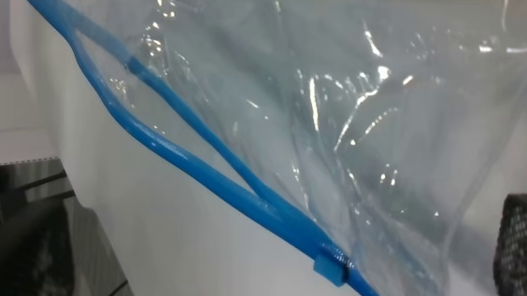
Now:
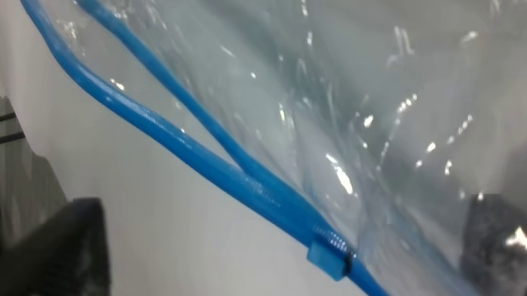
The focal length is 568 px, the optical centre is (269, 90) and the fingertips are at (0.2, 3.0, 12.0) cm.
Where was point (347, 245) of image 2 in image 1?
[344, 254]
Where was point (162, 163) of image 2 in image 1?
[199, 206]
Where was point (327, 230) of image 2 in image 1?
[329, 244]
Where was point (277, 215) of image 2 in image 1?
[289, 232]
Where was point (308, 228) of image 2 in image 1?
[314, 243]
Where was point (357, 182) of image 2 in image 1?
[344, 197]
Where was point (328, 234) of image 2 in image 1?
[330, 248]
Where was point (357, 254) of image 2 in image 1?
[352, 262]
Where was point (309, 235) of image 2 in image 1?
[315, 249]
